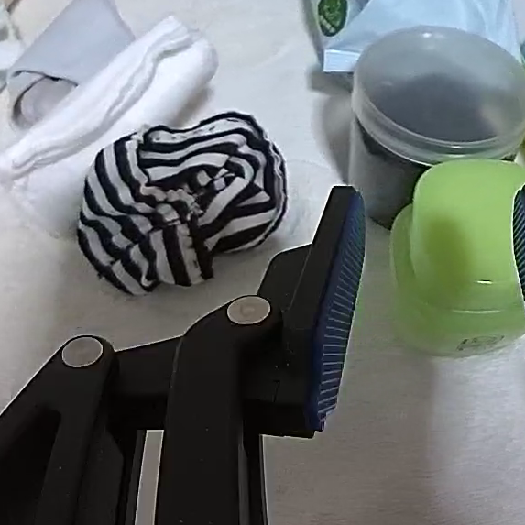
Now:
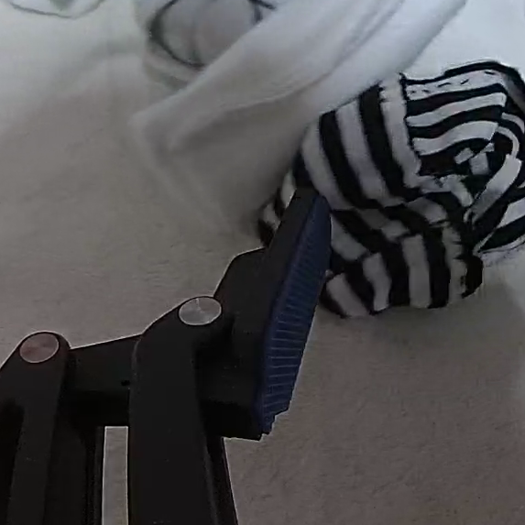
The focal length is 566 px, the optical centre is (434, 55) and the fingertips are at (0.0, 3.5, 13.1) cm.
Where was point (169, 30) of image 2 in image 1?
[24, 110]
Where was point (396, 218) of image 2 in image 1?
[147, 219]
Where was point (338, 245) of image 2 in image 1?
[117, 239]
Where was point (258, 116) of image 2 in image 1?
[60, 161]
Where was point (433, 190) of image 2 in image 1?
[165, 198]
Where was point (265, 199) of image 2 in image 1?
[76, 213]
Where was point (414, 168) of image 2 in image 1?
[144, 183]
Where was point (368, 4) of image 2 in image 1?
[126, 80]
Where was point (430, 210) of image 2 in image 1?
[168, 213]
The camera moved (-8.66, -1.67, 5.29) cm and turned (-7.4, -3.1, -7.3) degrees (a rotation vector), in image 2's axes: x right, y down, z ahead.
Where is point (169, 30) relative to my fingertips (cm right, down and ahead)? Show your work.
In image 1: (24, 110)
Lens distortion: too large to triangulate
Depth by eye ≈ 14.4 cm
Right of the camera ≈ -7.3 cm
Down from the camera ≈ -0.7 cm
From the fingertips = (right, down, depth) - fingertips = (-7.3, -0.7, 14.4) - (0.0, 3.5, 13.1) = (-7.3, -4.2, 1.3) cm
If I closed now, would that point be between the fingertips? no
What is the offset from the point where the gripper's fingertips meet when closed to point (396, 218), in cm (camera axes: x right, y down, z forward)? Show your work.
In image 1: (147, 219)
Lens distortion: too large to triangulate
Depth by eye ≈ 13.0 cm
Right of the camera ≈ -0.9 cm
Down from the camera ≈ 3.9 cm
From the fingertips = (right, down, depth) - fingertips = (-0.9, 3.9, 13.0) - (0.0, 3.5, 13.1) = (-0.9, 0.4, -0.1) cm
If I closed now, would that point be between the fingertips? yes
